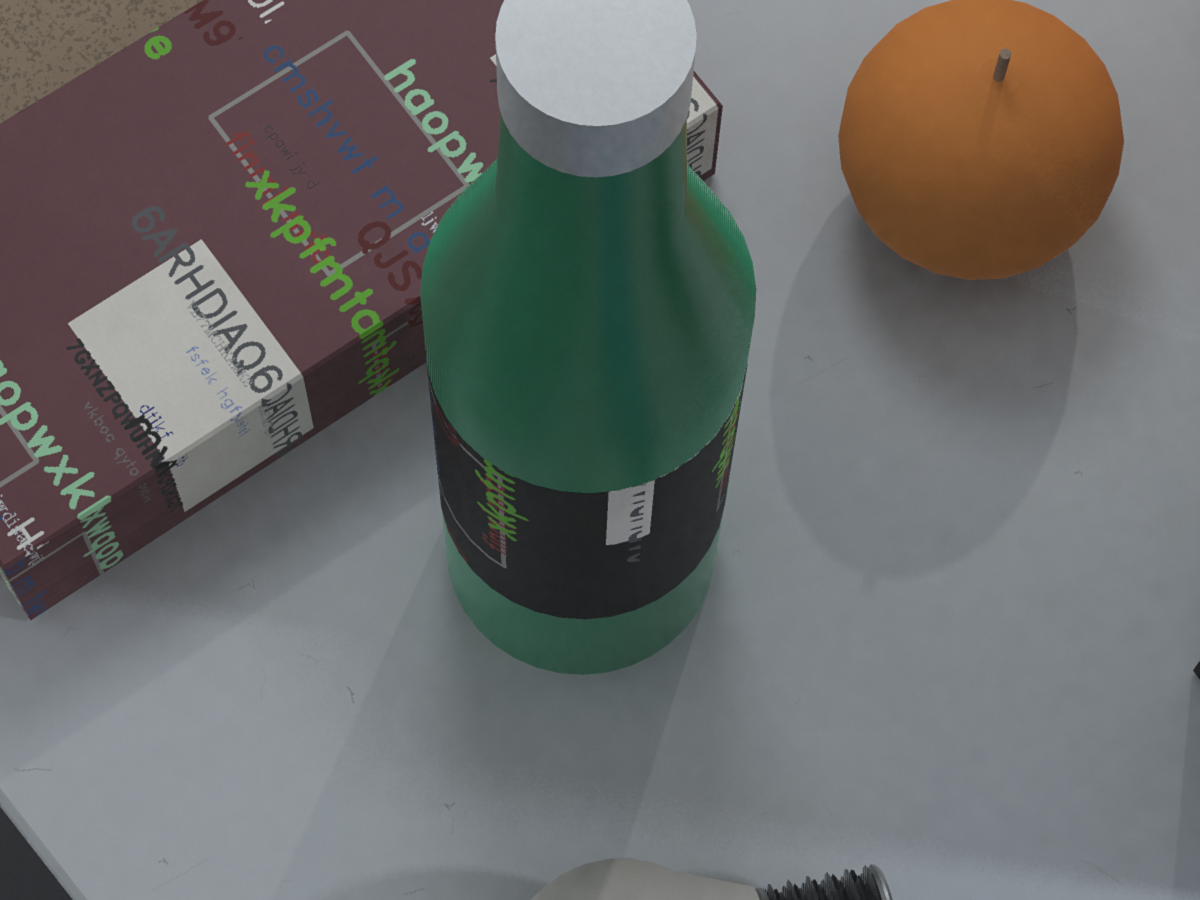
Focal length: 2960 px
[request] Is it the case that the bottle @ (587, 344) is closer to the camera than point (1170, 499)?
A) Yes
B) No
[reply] A
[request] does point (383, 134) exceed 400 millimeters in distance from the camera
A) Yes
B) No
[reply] A
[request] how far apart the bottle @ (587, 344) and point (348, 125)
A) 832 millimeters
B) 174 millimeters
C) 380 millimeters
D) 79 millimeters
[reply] B
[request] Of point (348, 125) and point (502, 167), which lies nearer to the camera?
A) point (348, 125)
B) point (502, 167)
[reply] B
